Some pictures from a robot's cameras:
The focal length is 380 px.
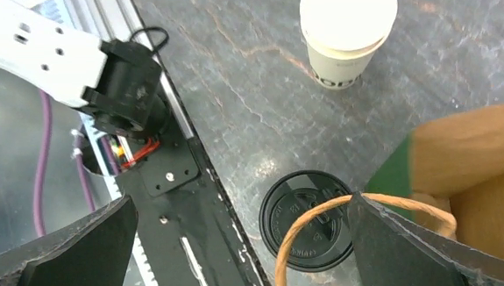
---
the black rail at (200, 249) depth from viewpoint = 0.44 m.
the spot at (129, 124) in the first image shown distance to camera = 0.38 m.
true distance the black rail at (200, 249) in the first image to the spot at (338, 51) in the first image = 0.27 m.
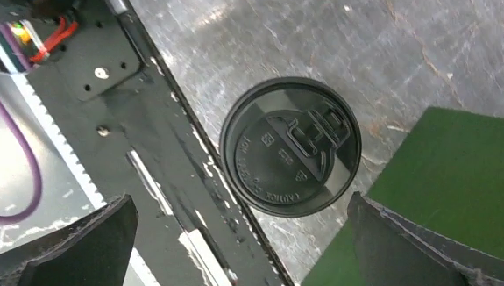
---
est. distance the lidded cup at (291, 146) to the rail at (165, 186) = 0.17 m.
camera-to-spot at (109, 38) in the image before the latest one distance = 0.53 m.
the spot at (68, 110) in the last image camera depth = 0.35 m.
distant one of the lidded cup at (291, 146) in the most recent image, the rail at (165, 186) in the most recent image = The rail.
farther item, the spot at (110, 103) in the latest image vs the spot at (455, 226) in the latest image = The spot at (110, 103) in the latest image.
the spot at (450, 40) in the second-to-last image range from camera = 0.47 m.
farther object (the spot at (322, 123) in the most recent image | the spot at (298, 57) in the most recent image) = The spot at (298, 57) in the most recent image.
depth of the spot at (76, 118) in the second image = 0.35 m.
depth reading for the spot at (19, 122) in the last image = 0.36 m.
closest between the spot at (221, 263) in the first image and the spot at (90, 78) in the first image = The spot at (90, 78) in the first image.
